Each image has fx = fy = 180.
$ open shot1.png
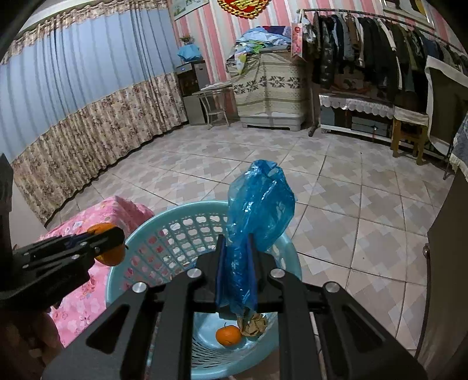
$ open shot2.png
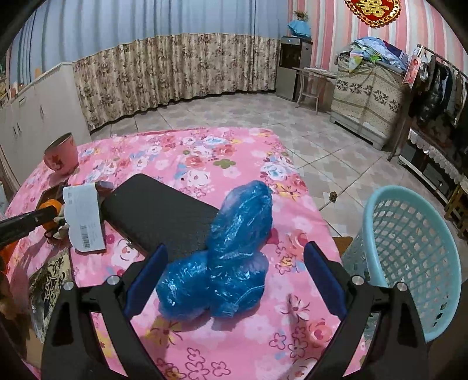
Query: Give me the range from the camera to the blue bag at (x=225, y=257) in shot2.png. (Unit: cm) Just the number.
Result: 11.4
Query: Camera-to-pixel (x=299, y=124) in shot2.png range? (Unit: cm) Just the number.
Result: 161.9
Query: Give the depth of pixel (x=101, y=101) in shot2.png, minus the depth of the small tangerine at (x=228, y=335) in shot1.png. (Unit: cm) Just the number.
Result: 120.0
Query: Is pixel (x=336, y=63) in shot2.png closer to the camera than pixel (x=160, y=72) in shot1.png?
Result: yes
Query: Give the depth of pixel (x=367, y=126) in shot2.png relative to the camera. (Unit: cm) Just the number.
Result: 140.2
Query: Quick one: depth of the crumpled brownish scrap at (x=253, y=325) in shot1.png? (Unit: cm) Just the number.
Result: 27.9
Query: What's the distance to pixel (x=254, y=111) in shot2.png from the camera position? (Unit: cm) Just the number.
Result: 183.7
